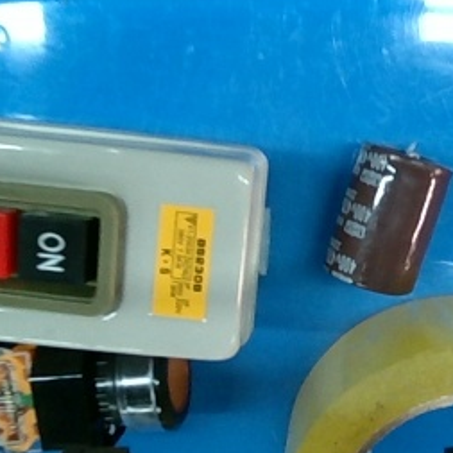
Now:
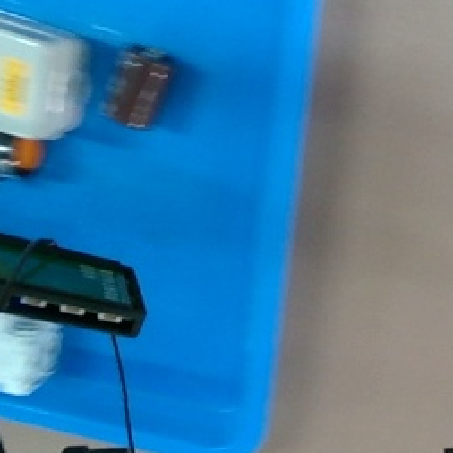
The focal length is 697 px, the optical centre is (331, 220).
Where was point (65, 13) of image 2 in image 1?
[211, 112]
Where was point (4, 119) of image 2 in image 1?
[169, 331]
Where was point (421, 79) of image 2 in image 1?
out of view
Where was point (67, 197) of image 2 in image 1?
[237, 438]
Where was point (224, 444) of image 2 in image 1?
out of view
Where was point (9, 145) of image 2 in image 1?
[152, 375]
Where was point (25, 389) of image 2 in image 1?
out of view
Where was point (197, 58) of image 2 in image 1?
out of view
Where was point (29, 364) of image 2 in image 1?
out of view
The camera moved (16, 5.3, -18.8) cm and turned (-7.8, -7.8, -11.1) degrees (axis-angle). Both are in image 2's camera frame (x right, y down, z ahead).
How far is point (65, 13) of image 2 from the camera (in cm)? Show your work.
Match in image 1: (211, 112)
Lens distortion: small
Without the rotation = (211, 112) rotated by (7.8, 7.8, 11.1) degrees = (337, 2)
Disparity in x = 337 − 65 = 272 px
Pixels from centre = 337 − 331 = 6 px
Depth = (focal length × move right − pixels from centre × move ahead) / disparity = (697 × 16 − 6 × (-18.8)) / 272 = (11152 − (-112.8)) / 272 = 11264.8 / 272 = 41.4 cm
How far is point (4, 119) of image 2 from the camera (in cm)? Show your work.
Match in image 1: (169, 331)
Lens distortion: small
Without the rotation = (169, 331) rotated by (7.8, 7.8, 11.1) degrees = (259, 211)
Disparity in x = 259 − 4 = 255 px
Pixels from centre = 259 − 331 = -72 px
Depth = (focal length × move right − pixels from centre × move ahead) / disparity = (697 × 16 − (-72) × (-18.8)) / 255 = (11152 − 1353.6) / 255 = 9798.4 / 255 = 38.4 cm
